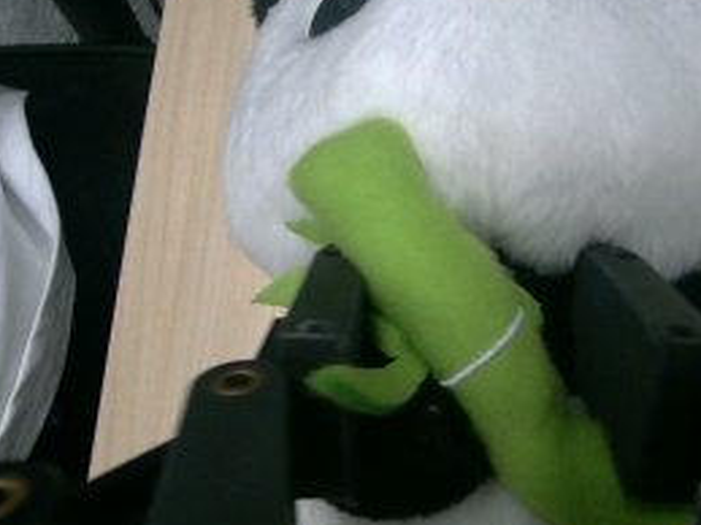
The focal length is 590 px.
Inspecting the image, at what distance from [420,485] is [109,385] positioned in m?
0.14

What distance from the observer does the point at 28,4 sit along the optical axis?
3.454ft

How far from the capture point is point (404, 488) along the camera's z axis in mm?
82

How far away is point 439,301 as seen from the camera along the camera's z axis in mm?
73

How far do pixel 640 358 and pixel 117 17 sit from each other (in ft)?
1.70

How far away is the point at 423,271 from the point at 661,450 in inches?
1.44

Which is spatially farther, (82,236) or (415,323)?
(82,236)

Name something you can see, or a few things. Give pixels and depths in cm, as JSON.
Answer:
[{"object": "green bamboo stalk", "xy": [437, 253], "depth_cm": 7.7}]

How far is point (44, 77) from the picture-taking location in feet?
1.42

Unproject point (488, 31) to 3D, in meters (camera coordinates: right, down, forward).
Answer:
(0.022, -0.037, 0.091)

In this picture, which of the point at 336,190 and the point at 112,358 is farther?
the point at 112,358

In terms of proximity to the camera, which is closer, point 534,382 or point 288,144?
point 534,382

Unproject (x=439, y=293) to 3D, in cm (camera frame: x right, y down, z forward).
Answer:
(1.1, 0.4, 7.3)

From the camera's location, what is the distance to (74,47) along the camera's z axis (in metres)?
0.45

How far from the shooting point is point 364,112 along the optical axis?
0.318 ft

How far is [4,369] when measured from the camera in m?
0.27

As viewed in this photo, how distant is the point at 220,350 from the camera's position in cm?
19.4

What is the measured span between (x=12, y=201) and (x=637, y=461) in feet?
1.00
